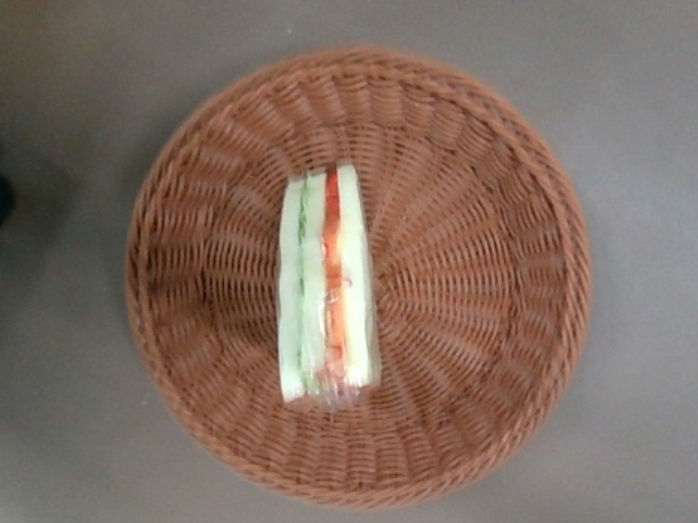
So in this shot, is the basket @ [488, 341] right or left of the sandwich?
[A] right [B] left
A

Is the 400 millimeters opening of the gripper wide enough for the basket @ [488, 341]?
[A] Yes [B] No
A

